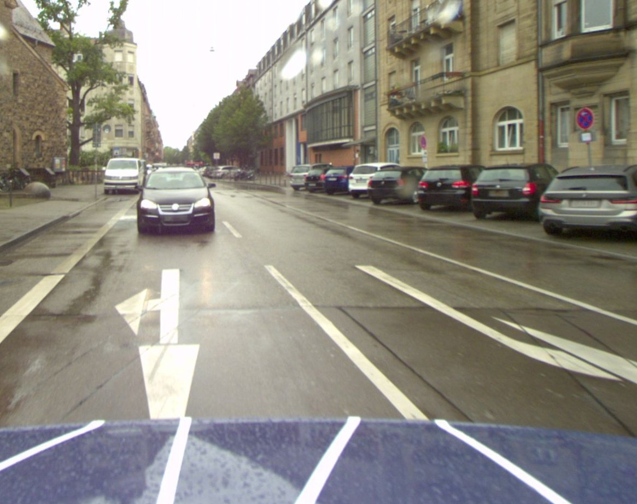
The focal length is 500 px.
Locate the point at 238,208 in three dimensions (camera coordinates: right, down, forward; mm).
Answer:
(-2993, -1525, 18005)

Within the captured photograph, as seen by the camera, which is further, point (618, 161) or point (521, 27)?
point (521, 27)

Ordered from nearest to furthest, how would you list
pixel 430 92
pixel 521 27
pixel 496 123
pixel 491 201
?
1. pixel 491 201
2. pixel 521 27
3. pixel 496 123
4. pixel 430 92

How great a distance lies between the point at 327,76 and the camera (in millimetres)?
46118

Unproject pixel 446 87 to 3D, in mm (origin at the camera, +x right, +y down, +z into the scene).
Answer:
(6180, -8463, 27035)

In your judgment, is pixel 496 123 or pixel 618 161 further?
pixel 496 123

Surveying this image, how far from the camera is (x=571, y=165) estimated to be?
20694 millimetres

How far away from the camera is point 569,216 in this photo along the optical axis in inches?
455

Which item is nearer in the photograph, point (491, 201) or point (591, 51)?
point (491, 201)

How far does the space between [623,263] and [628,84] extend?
10.3 meters

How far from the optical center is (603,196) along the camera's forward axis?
11.1m

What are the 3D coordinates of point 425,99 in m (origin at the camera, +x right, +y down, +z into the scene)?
(5.15, -7.84, 26.88)

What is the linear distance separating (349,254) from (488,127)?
1778 centimetres

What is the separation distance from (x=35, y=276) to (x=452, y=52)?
29.6 metres

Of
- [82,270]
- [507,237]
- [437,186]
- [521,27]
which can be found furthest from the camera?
[521,27]

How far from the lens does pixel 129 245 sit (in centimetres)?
969

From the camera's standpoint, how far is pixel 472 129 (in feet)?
83.4

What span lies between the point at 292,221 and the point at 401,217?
173 inches

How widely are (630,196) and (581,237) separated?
5.82ft

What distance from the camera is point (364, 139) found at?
37.3 meters

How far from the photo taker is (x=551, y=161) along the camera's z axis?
21557mm

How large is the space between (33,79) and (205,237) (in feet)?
79.4

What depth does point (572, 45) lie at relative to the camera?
60.8 ft
